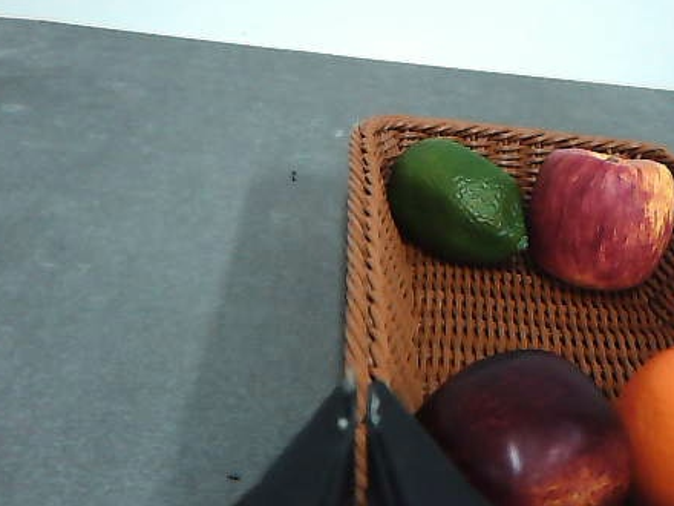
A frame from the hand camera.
- Checking: how far is the dark red fruit near (533,440) from my camera right now? Tell me briefly.
- Approximately 0.199 metres.
- Estimate how far the red-yellow apple near (601,220) lies from the dark red fruit near (533,440) in the physical scene. Tell me briefly.
- Close to 0.162 metres.
- What distance separates the spot at (345,91) from the camera? Answer in a sentence.
- It's about 0.631 metres away.
- need distance the spot at (176,477) to the spot at (212,430)
Tell me briefly.
- Around 0.025 metres, point to point.
- What is the depth value of the spot at (212,430)? Tell me briefly.
- 0.281 metres or so.
